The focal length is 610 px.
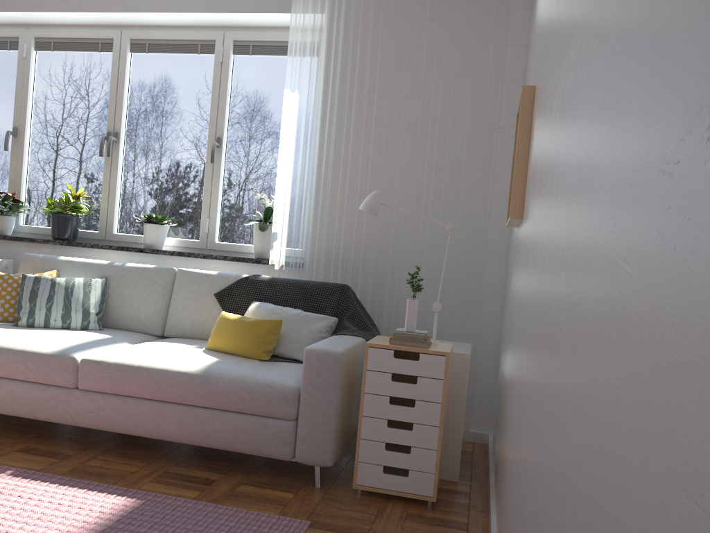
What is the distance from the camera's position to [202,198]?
4164 mm

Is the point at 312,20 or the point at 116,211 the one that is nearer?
the point at 312,20

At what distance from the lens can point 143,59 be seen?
13.9ft

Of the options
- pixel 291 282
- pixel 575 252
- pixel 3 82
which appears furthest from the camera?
pixel 3 82

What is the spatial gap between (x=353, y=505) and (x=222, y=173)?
8.06ft

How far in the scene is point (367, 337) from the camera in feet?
10.2

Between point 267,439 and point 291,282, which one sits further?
point 291,282

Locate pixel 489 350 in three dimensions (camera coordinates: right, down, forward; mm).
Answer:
(774, 422, 3529)

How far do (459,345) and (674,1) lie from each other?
2.69 metres

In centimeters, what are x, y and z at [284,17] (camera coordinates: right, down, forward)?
(-44, -162, 382)

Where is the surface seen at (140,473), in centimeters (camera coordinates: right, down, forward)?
(-91, 83, 260)

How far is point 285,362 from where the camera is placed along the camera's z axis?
2.94 meters

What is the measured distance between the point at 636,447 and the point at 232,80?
4052 mm

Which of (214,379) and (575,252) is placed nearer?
(575,252)

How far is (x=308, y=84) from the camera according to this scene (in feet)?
12.1

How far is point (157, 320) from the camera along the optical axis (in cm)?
353

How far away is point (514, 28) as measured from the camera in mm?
3485

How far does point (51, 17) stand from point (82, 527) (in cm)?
358

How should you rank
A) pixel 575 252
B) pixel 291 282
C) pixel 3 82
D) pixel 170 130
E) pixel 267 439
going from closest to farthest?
pixel 575 252, pixel 267 439, pixel 291 282, pixel 170 130, pixel 3 82

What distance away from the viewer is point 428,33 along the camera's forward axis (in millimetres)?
3532

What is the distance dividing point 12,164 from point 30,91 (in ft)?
1.77

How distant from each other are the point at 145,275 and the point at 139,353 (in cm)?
82

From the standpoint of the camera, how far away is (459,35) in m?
3.49
